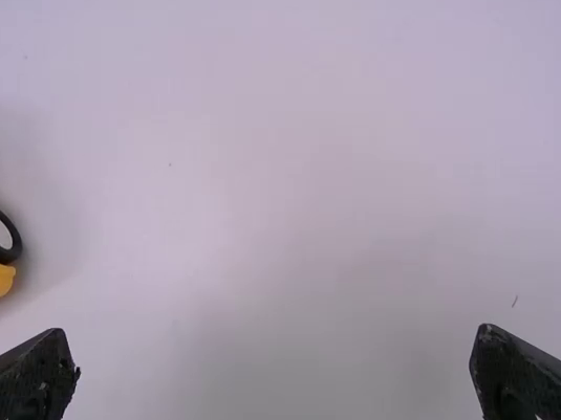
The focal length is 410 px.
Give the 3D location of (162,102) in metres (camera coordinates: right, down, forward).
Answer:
(-0.056, -0.051, 0.190)

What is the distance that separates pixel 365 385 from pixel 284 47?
15.6cm

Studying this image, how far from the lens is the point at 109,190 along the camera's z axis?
0.598 ft

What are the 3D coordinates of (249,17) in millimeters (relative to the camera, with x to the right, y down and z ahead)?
(-16, -95, 199)

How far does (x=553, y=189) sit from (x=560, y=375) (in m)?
0.146

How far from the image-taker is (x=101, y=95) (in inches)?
7.49

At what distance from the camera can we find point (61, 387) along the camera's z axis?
91 millimetres

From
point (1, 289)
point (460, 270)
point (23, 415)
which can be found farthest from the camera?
point (460, 270)

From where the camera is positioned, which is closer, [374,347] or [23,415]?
[23,415]

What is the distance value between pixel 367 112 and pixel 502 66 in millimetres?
71

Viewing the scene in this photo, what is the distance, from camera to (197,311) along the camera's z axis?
0.570 feet

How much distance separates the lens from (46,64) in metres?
0.192

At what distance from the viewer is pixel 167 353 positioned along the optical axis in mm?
170

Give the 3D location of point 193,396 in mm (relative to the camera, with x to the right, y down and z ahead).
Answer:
(-36, 76, 168)

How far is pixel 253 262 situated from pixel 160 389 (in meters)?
0.064

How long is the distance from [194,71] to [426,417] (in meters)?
0.182

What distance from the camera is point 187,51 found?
195mm

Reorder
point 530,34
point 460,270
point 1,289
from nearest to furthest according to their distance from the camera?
point 1,289 → point 460,270 → point 530,34

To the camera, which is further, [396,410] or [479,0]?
[479,0]

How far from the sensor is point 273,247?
18.0cm

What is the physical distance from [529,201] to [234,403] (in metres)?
0.155

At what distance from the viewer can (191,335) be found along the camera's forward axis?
6.77 inches
